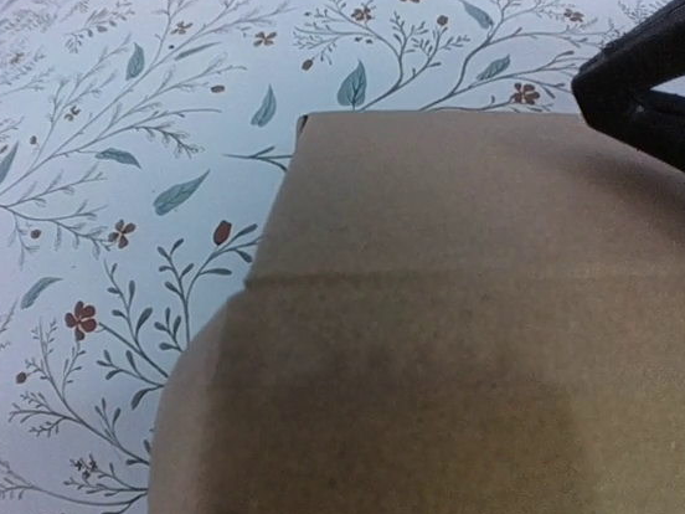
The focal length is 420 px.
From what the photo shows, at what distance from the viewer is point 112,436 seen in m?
0.156

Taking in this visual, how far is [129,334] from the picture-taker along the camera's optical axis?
170 mm

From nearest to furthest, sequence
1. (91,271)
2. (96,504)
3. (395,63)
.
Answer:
(96,504), (91,271), (395,63)

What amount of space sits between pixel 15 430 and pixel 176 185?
0.503ft

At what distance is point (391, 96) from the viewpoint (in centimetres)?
19.7

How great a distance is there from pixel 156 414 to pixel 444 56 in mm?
222

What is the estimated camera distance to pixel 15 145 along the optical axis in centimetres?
21.6

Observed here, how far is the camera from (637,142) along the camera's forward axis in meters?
0.083

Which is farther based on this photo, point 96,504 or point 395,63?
point 395,63

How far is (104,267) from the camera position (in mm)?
181

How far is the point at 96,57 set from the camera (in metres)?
0.232

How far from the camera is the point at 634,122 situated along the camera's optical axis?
7.9 cm

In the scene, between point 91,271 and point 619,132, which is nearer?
point 619,132

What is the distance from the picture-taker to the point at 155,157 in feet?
0.650

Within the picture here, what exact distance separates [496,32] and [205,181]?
0.587ft

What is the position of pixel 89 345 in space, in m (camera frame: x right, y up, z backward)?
(-0.117, -0.041, -0.170)

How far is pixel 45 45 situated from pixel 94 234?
199mm

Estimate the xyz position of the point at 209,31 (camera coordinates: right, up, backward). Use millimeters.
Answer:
(-82, 137, -225)

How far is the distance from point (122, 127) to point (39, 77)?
0.117 meters

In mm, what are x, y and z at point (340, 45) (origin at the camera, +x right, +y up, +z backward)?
(-2, 115, -211)

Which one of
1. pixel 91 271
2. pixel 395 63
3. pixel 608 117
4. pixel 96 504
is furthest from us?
pixel 395 63

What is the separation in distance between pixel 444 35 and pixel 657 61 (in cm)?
16.9

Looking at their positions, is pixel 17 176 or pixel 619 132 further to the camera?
pixel 17 176
